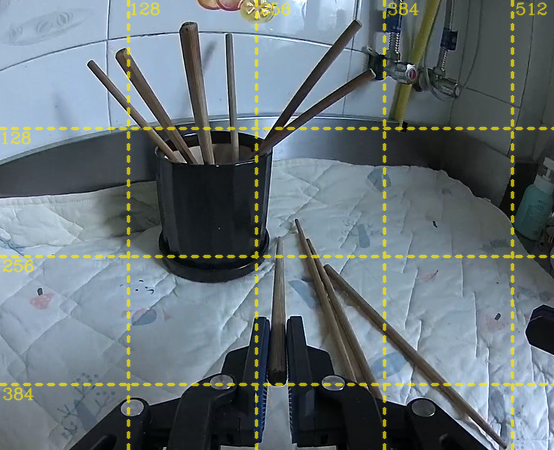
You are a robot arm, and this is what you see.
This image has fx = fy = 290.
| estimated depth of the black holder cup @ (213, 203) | 8.9in |
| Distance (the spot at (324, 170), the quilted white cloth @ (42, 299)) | 15.1in |
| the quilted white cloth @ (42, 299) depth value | 8.1in |
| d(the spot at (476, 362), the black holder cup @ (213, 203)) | 10.3in |
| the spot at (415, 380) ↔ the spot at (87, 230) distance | 14.1in |
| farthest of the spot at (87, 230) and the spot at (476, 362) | the spot at (87, 230) |
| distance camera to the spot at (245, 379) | 3.2in |
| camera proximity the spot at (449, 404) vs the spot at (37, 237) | the spot at (449, 404) |
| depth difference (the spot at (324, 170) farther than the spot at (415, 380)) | 9.0in |
